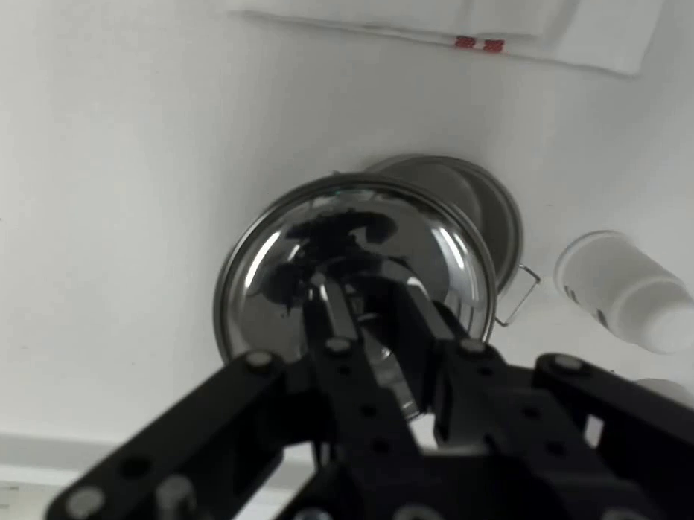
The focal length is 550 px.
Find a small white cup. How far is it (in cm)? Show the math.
Pixel: (617, 284)
Endpoints: (569, 245), (692, 342)
Size in pixels = √((692 − 569)² + (342 − 245)²) = 157 px
Real size ≈ 7.8 cm
Depth = focal length × real size ÷ size in pixels = 550 × 7.8 ÷ 157 = 27.3 cm
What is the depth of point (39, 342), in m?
0.33
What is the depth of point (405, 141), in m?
0.29
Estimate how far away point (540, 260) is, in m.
0.32
